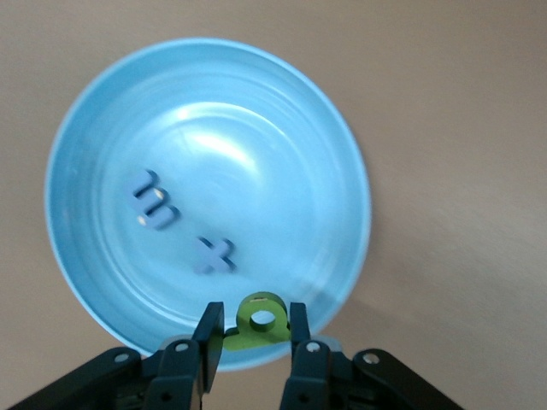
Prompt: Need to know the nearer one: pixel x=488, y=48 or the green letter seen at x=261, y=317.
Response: Of pixel x=488, y=48 and the green letter seen at x=261, y=317, nearest the camera position is the green letter seen at x=261, y=317.

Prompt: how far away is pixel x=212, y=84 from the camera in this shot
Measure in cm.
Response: Pixel x=212, y=84 is at a depth of 20.0 centimetres.

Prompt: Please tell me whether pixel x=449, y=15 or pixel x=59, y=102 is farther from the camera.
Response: Of pixel x=449, y=15 and pixel x=59, y=102, the more distant from the viewpoint is pixel x=59, y=102.

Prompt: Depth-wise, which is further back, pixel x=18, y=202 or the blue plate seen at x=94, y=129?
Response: From the camera's viewpoint, the farther of pixel x=18, y=202 and the blue plate seen at x=94, y=129 is pixel x=18, y=202.

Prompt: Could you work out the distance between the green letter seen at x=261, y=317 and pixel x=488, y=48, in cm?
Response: A straight line from the green letter seen at x=261, y=317 to pixel x=488, y=48 would be 20.0 centimetres long.

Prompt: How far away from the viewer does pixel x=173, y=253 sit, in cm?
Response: The distance between the camera and pixel x=173, y=253 comes out to 22.1 centimetres.

